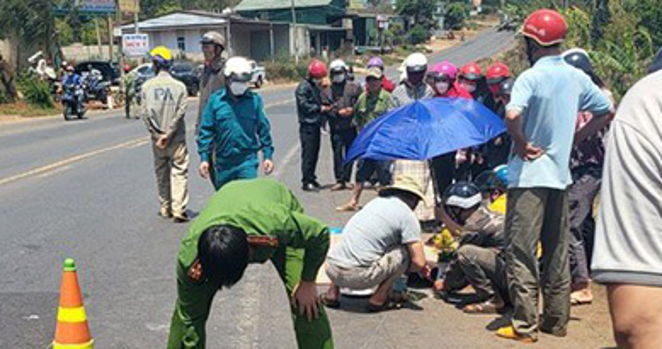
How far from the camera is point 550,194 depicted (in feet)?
16.4

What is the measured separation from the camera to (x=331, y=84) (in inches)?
427

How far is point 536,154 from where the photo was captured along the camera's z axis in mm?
4845

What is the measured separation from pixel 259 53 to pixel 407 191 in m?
54.2

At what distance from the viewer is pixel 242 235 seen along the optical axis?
327 cm

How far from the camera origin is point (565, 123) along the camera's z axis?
4865mm

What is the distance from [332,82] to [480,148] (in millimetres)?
2969

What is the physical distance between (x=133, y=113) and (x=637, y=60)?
18.6 m

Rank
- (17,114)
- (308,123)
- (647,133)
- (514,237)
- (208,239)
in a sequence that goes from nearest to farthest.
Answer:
(647,133), (208,239), (514,237), (308,123), (17,114)

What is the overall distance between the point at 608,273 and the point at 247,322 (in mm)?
4062

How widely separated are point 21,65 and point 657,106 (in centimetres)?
3895

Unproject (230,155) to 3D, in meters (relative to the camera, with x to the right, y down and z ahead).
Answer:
(-0.91, -0.17, 6.89)

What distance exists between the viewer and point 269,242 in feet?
11.3

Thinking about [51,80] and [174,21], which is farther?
[174,21]

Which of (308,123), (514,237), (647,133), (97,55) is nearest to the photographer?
(647,133)

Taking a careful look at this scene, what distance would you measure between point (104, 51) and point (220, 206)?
5144cm

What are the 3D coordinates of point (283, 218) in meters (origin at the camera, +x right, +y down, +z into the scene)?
(-0.22, 0.20, 3.53)

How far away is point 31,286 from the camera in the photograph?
589cm

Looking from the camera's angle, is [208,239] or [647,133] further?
[208,239]

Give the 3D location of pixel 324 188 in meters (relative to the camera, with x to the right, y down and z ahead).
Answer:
(-0.10, 0.19, 10.99)

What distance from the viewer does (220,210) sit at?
11.6ft

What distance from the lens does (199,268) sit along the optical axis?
340cm
